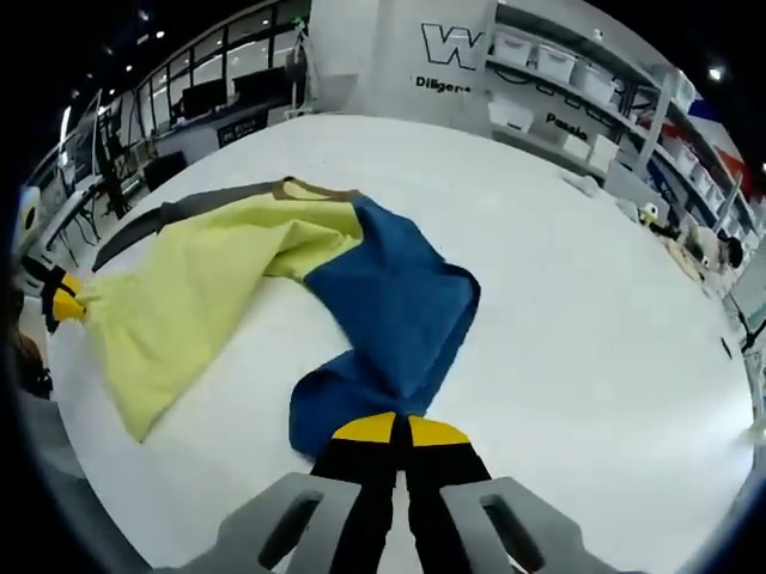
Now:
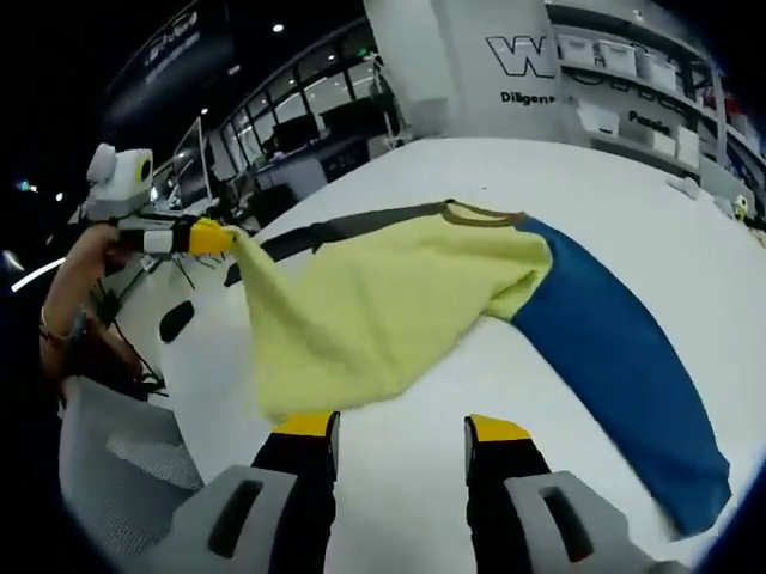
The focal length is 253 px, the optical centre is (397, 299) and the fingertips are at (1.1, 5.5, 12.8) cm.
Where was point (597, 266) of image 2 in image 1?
[414, 235]
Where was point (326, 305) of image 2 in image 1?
[146, 289]
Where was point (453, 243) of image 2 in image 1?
[270, 217]
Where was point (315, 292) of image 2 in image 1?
[146, 277]
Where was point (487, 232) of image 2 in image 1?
[304, 210]
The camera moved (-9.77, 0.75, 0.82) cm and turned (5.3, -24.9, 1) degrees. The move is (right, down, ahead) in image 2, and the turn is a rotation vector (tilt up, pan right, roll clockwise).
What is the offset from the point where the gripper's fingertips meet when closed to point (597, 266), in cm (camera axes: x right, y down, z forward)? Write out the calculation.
Match in image 1: (414, 235)
Lens distortion: too large to triangulate
Estimated depth ≈ 21.8 cm
Right of the camera ≈ 22.6 cm
Down from the camera ≈ -3.8 cm
From the fingertips = (right, down, depth) − fingertips = (22.6, -3.8, 21.8) − (1.1, 5.5, 12.8) = (21.5, -9.3, 9.0) cm
Between the fingers? no
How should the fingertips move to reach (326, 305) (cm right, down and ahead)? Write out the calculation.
Match in image 1: (146, 289)
Lens distortion: too large to triangulate
Estimated depth ≈ 27.8 cm
Right of the camera ≈ -8.1 cm
Down from the camera ≈ 0.7 cm
From the fingertips = (right, down, depth) − fingertips = (-8.1, 0.7, 27.8) − (1.1, 5.5, 12.8) = (-9.2, -4.8, 15.0) cm
Between the fingers? no
